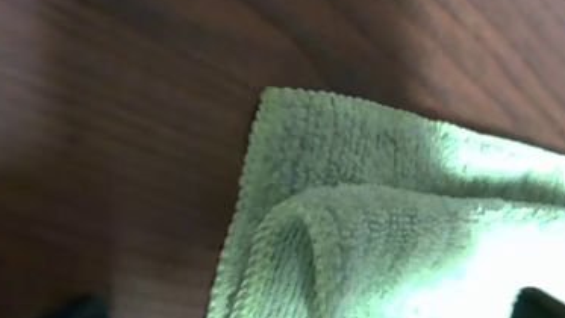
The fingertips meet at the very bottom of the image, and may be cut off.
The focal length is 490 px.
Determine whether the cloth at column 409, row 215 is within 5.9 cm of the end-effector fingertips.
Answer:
Yep.
